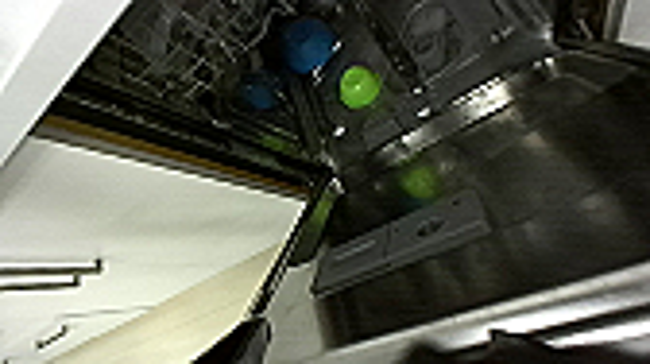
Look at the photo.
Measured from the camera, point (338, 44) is 785 mm away.
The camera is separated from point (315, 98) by 813 mm.
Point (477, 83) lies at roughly 641 mm from the camera.
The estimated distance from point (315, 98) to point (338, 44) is 130 mm.
